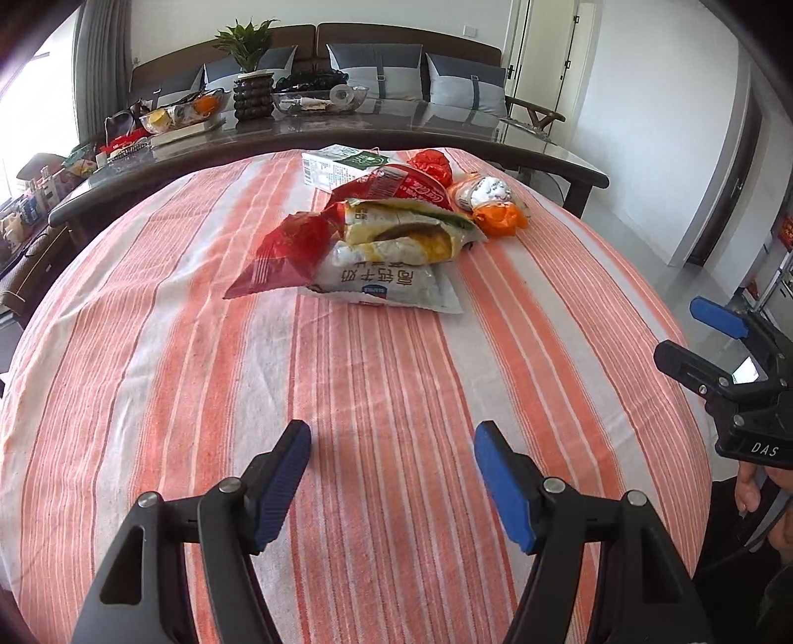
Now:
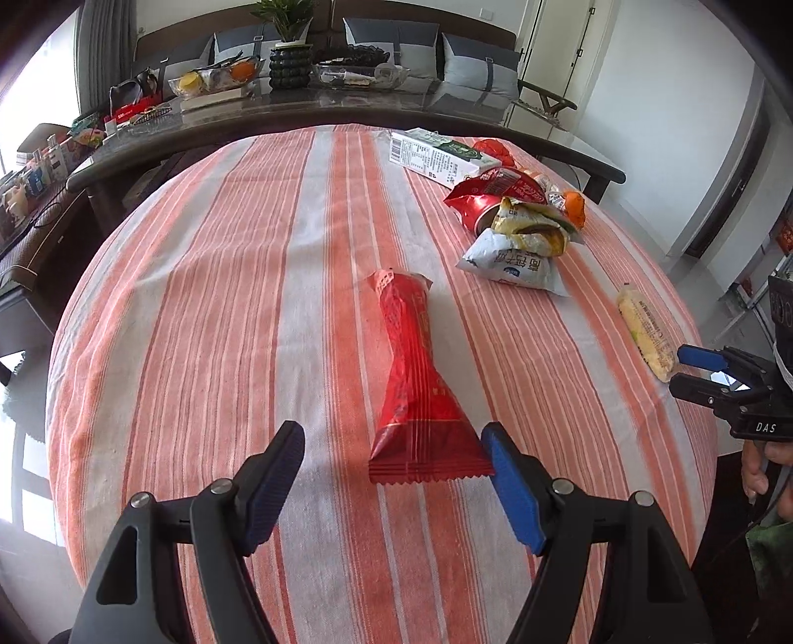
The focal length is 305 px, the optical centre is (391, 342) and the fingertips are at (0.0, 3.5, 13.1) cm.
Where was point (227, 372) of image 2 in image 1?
[90, 399]
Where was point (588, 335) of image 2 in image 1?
[488, 365]
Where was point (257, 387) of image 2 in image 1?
[103, 413]
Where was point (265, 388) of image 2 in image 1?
[107, 415]
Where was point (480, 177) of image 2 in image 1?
[357, 180]
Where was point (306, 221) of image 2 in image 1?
[191, 256]
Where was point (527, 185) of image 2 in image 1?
[418, 183]
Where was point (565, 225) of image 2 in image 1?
[457, 220]
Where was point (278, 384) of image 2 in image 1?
[115, 413]
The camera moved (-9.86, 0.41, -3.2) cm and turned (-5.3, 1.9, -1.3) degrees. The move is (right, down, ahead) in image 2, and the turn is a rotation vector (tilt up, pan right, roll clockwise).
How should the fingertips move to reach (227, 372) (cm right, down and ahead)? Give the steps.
Match in image 1: (90, 399)
Lens distortion: too large to triangulate
Depth: about 13.9 cm
Right of the camera: about -8.3 cm
Down from the camera: about 1.6 cm
Offset = (right, down, depth) - fingertips = (-8.3, 1.6, 13.9) - (0.0, 3.5, 13.1) = (-8.3, -1.9, 0.8) cm
Would the fingertips close on that exact spot? no
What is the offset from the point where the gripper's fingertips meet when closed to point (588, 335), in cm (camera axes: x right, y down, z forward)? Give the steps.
Match in image 1: (488, 365)
Lens distortion: too large to triangulate
Depth: about 19.1 cm
Right of the camera: about 14.5 cm
Down from the camera: about -0.5 cm
Offset = (right, down, depth) - fingertips = (14.5, -0.5, 19.1) - (0.0, 3.5, 13.1) = (14.5, -4.0, 6.0) cm
Would the fingertips close on that exact spot? no
